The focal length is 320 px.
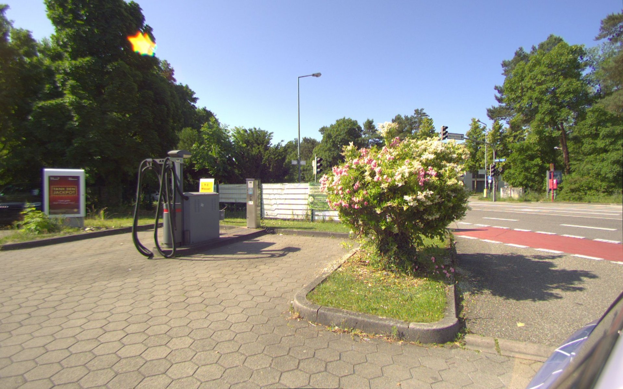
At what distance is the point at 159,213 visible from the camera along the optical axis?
6.33m

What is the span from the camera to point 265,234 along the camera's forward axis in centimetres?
911

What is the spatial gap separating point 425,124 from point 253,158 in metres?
46.0

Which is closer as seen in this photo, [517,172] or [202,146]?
[202,146]

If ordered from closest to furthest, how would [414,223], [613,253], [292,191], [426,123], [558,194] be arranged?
[414,223] < [613,253] < [292,191] < [558,194] < [426,123]

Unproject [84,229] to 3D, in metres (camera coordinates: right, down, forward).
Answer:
(-6.56, 1.09, 9.49)

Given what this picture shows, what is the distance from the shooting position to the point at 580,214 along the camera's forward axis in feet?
42.9

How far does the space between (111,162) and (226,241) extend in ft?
31.2

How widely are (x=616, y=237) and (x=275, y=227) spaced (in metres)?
8.96

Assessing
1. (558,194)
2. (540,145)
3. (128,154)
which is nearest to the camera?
(128,154)

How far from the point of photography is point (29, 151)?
13836 mm

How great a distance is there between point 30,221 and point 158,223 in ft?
16.0

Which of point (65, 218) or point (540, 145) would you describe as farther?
point (540, 145)

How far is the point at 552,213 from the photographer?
45.3 feet

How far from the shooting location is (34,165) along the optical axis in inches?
685

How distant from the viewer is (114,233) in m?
9.32

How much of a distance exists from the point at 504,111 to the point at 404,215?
42.2 m

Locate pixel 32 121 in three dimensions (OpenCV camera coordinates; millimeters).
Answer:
(-10849, -2639, 12713)

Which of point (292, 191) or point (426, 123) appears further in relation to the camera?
point (426, 123)

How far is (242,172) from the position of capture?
18.5 metres

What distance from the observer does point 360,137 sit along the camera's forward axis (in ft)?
216

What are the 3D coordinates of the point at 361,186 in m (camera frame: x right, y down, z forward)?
(0.83, -0.06, 4.96)

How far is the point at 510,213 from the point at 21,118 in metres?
21.9
